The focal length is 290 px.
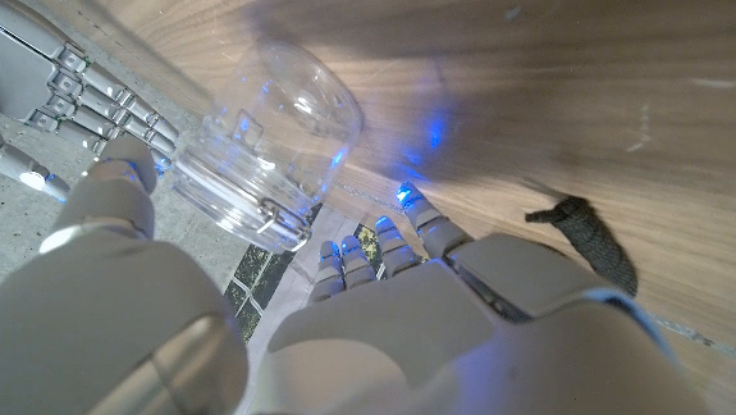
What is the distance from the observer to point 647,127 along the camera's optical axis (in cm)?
8.3

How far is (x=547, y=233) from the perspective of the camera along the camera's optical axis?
17.3cm

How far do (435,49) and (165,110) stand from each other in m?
0.798

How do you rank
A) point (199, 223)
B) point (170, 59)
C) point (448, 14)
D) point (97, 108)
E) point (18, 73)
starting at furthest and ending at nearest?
point (199, 223) > point (170, 59) > point (97, 108) > point (18, 73) > point (448, 14)

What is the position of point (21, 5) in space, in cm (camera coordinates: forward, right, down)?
(23.1, -29.5, -15.8)

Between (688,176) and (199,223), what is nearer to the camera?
(688,176)

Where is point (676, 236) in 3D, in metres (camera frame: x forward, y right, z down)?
(0.114, 0.115, 0.010)

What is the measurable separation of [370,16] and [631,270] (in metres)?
0.164

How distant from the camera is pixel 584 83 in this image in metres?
0.081

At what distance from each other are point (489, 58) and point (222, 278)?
970 millimetres

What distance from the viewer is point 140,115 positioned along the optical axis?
0.974 ft

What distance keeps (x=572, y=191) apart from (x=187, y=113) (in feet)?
2.731

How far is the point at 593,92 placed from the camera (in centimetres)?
8.2

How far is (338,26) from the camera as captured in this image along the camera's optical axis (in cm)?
11.6

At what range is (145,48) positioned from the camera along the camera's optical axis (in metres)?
0.345

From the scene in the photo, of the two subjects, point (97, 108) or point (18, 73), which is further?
point (97, 108)

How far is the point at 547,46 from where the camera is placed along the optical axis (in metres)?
0.078
